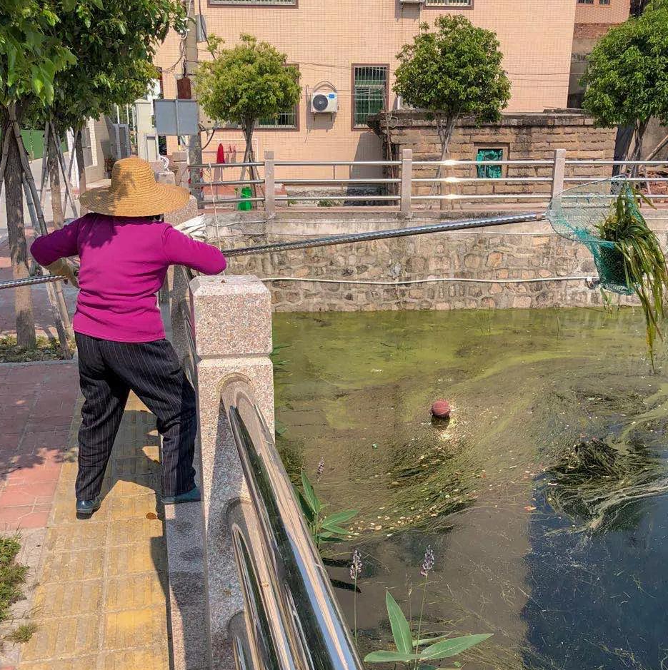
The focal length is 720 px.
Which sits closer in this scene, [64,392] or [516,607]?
[516,607]

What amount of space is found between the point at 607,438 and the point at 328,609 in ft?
21.4

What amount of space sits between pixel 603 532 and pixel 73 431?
12.8 ft

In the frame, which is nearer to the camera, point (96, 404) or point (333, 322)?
point (96, 404)

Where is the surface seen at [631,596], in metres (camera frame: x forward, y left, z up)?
(4.64, -1.91, -1.68)

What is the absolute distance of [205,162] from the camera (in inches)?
749

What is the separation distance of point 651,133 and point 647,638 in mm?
20686

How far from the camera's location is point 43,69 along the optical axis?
105 inches

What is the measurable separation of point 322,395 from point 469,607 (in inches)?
147

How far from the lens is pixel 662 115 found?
48.7 ft

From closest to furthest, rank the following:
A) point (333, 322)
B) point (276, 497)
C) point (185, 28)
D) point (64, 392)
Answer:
point (276, 497) < point (64, 392) < point (185, 28) < point (333, 322)

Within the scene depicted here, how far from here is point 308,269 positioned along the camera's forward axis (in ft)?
35.8

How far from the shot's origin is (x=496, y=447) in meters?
6.76

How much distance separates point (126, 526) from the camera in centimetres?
359

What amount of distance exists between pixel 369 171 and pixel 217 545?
59.1 feet

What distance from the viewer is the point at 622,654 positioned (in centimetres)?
412

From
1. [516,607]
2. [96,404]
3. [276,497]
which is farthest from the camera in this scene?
[516,607]

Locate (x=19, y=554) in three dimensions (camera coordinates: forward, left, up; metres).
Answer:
(3.41, 1.48, -1.04)

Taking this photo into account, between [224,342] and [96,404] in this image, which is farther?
[96,404]

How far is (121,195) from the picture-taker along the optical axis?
9.84 feet

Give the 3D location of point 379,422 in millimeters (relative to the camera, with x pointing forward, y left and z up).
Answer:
(7243, -453, -883)

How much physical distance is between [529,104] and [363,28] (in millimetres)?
4994

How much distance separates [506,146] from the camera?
58.5 ft
